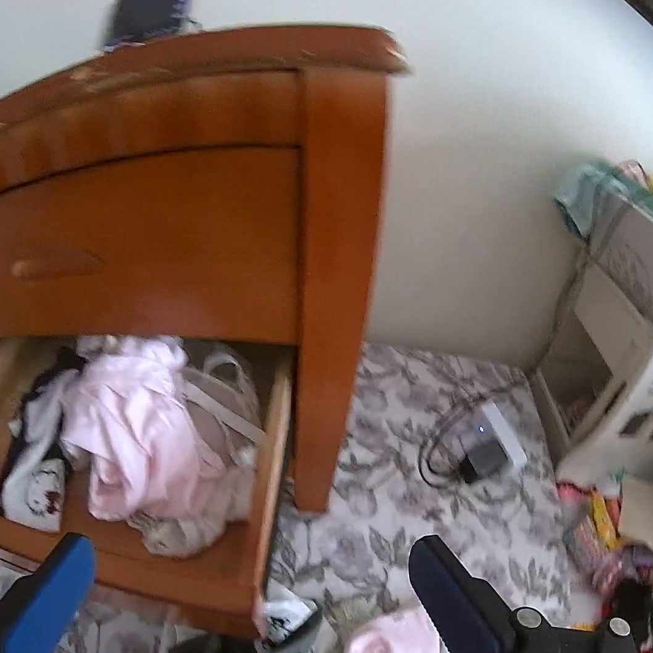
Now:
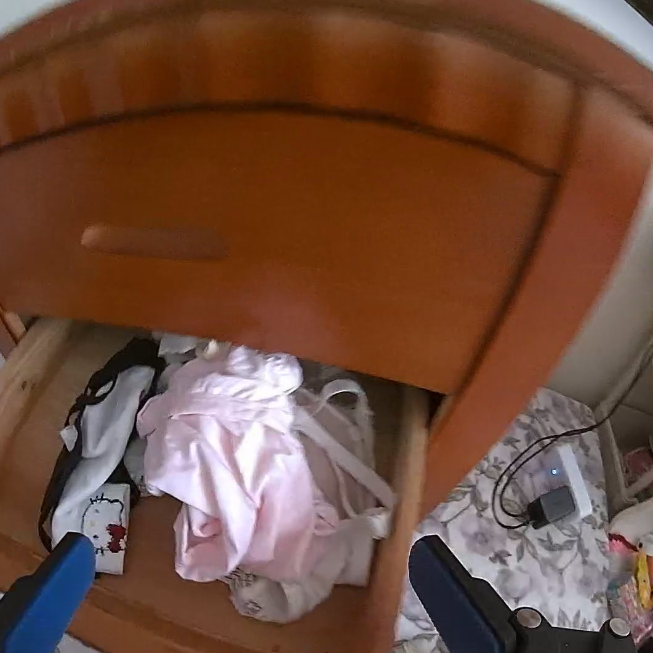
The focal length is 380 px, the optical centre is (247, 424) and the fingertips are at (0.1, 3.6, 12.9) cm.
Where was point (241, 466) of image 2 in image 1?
[131, 422]
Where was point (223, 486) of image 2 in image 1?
[117, 436]
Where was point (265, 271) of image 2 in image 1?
[129, 273]
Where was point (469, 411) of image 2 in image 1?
[312, 354]
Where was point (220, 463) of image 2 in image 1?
[114, 420]
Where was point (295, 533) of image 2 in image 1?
[183, 475]
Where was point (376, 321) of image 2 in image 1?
[212, 294]
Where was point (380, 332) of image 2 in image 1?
[218, 302]
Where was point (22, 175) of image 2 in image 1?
out of view
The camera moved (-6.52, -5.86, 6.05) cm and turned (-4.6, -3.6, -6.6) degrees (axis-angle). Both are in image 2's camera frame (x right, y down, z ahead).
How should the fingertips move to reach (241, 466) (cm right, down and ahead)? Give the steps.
In image 1: (131, 422)
Lens distortion: small
Corrected for the turn = (131, 422) rotated by (4.6, 3.6, 6.6) degrees = (159, 380)
Shift in y = 380 - 466 = -86 px
Pixels from centre = 380 - 424 = -44 px
Depth = (focal length · move down - pixels from centre · move ahead) / shift = (380 · (-5.86) - (-44) · 6.05) / (-86) = (-2226.8 - (-266.2)) / (-86) = -1960.6 / (-86) = 22.8 cm
Right of the camera = (x - centre x) · depth / focal length = (241 - 247) · 22.8 / 380 = -0.4 cm
Down from the camera = (y - centre y) · depth / focal length = (466 - 424) · 22.8 / 380 = 2.5 cm
From the fingertips = (right, down, depth) - fingertips = (-0.4, 2.5, 22.8) - (0.1, 3.6, 12.9) = (-0.5, -1.1, 9.9) cm
Is that point where the fingertips would close? no
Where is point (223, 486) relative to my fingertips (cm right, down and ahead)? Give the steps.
In image 1: (117, 436)
Lens distortion: small
Corrected for the turn = (117, 436) rotated by (4.6, 3.6, 6.6) degrees = (144, 392)
Shift in y = 392 - 486 = -94 px
Pixels from centre = 392 - 424 = -32 px
Depth = (focal length · move down - pixels from centre · move ahead) / shift = (380 · (-5.86) - (-32) · 6.05) / (-94) = (-2226.8 - (-193.6)) / (-94) = -2033.2 / (-94) = 21.6 cm
Right of the camera = (x - centre x) · depth / focal length = (223 - 247) · 21.6 / 380 = -1.4 cm
Down from the camera = (y - centre y) · depth / focal length = (486 - 424) · 21.6 / 380 = 3.5 cm
From the fingertips = (right, down, depth) - fingertips = (-1.4, 3.5, 21.6) - (0.1, 3.6, 12.9) = (-1.5, -0.1, 8.7) cm
Is that point where the fingertips would close? no
